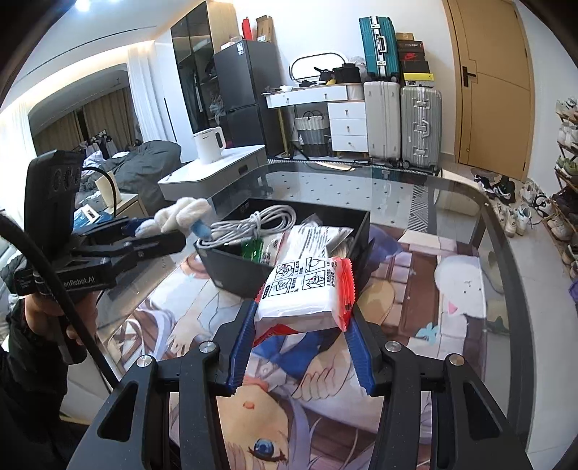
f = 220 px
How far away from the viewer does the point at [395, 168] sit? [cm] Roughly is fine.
168cm or so.

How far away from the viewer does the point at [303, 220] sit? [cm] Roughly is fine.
29cm or so.

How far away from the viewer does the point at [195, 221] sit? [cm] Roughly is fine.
15cm or so.

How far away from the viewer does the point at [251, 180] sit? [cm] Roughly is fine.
63cm or so.

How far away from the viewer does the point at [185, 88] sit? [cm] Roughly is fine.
209cm or so.

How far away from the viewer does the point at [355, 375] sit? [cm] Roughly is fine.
18cm or so.

